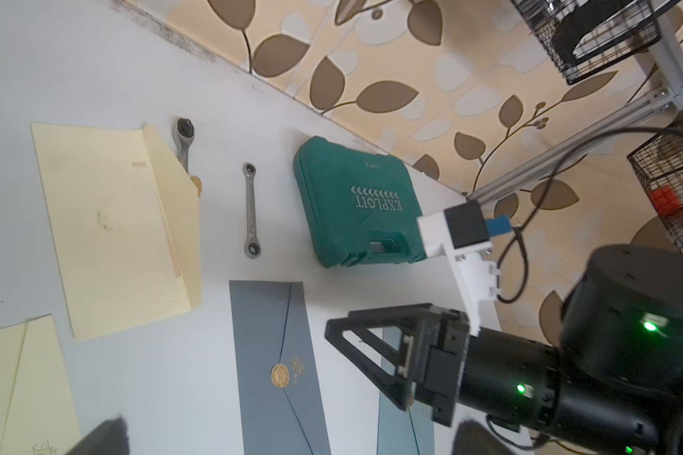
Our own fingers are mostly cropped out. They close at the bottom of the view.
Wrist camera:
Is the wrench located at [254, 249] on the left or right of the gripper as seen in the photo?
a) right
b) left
b) left
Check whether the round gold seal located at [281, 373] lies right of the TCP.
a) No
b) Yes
a) No
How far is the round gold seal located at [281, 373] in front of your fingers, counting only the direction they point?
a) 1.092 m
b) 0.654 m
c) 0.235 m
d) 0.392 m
c) 0.235 m
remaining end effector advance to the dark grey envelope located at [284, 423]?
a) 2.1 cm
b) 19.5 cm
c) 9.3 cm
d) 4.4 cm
b) 19.5 cm
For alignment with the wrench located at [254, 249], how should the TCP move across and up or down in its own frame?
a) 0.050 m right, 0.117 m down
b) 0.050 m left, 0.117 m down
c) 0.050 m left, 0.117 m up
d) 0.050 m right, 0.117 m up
b) 0.050 m left, 0.117 m down
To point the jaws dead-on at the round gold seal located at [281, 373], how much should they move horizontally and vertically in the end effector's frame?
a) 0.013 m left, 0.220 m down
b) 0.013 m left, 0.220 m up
a) 0.013 m left, 0.220 m down
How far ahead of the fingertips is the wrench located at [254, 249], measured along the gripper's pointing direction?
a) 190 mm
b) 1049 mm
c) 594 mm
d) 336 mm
d) 336 mm
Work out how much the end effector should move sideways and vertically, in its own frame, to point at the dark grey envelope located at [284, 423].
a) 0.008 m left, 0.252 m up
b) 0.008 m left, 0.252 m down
b) 0.008 m left, 0.252 m down
